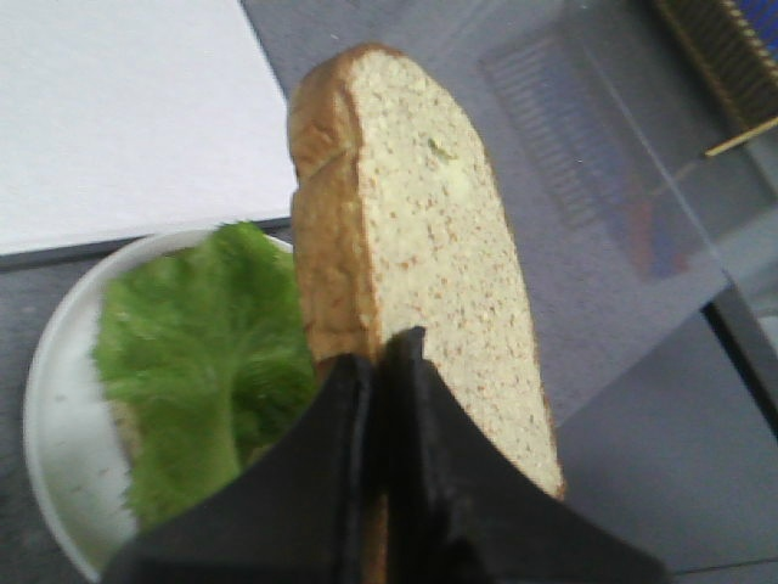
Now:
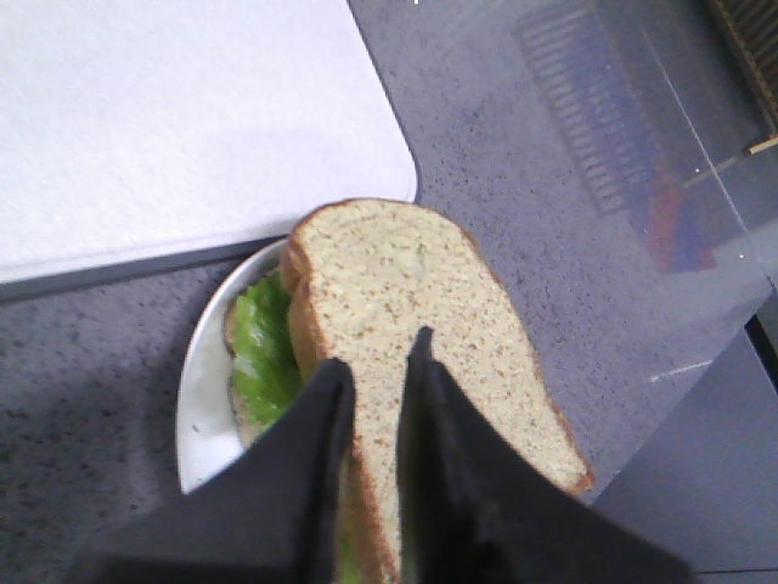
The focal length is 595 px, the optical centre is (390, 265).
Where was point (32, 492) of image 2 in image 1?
out of view
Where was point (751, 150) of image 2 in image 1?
[709, 153]
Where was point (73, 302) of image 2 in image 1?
out of view
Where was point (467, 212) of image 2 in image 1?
hidden
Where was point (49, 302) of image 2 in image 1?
out of view
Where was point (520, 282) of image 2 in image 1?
hidden
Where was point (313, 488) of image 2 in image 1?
on the gripper
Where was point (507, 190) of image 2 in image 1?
hidden
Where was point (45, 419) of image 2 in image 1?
out of view
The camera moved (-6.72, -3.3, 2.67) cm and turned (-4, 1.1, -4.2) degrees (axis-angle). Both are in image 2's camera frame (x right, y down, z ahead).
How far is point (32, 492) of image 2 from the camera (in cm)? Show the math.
Match in image 1: out of view, so can't triangulate
Estimated depth ≈ 18.5 cm
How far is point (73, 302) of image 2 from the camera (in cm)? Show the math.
Match in image 1: out of view, so can't triangulate
Estimated depth ≈ 21.3 cm
